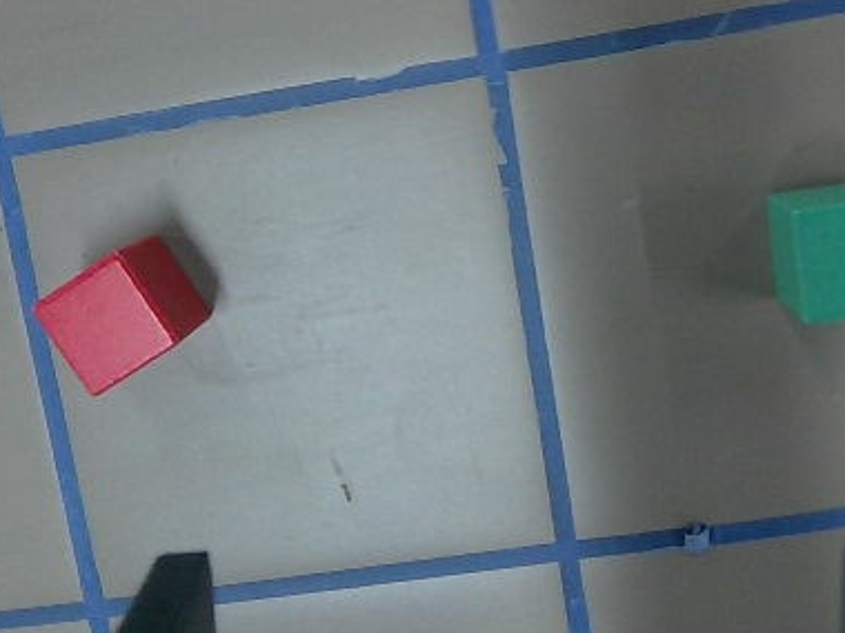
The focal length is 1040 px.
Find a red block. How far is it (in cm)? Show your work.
Position in the image: (130, 307)
Endpoints: (63, 352), (183, 272)
Size in the image = √((183 − 63)² + (352 − 272)²) = 144 px
Actual size ≈ 6.2 cm
Depth = focal length × actual size / size in the image = 1040 × 6.2 / 144 = 44.8 cm
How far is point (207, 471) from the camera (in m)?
0.511
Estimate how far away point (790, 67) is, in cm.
45.6
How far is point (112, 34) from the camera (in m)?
0.477
